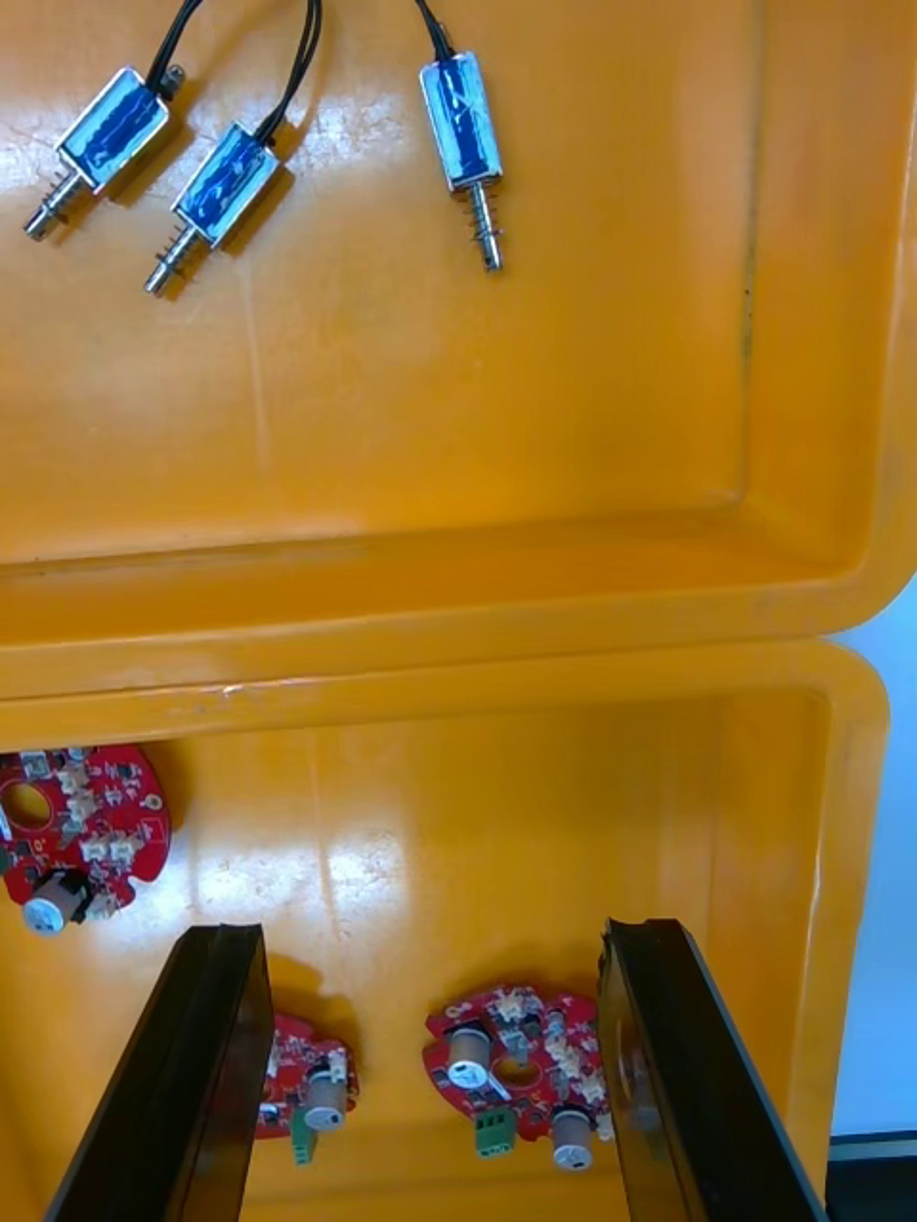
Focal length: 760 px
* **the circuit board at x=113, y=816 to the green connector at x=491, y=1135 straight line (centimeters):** 21
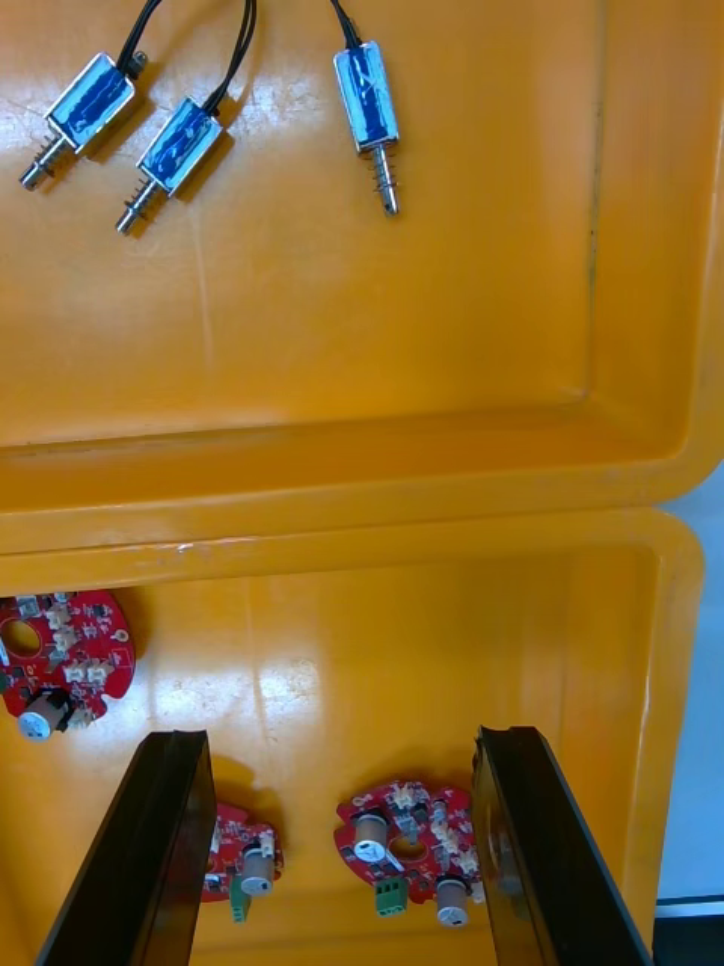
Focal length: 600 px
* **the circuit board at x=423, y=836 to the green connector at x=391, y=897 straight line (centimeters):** 4
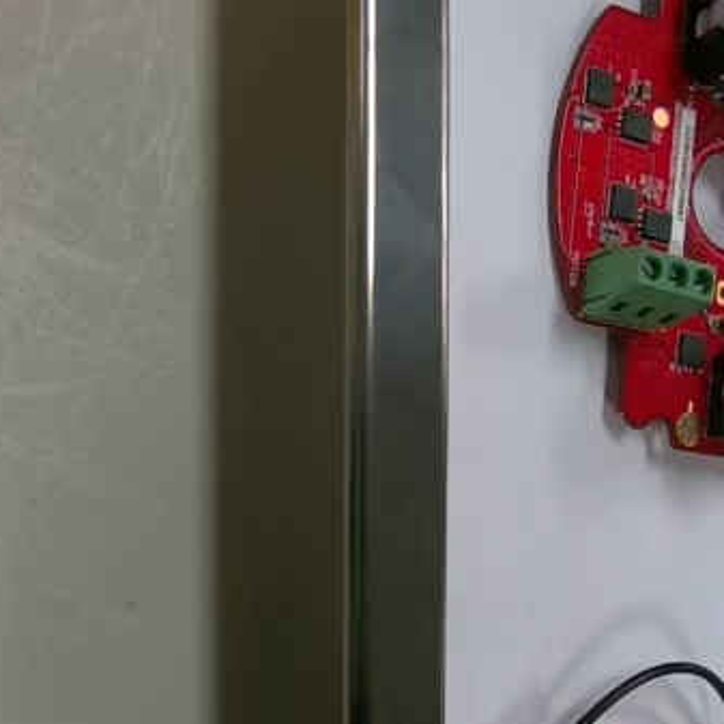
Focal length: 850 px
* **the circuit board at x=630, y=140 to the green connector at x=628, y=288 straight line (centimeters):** 3
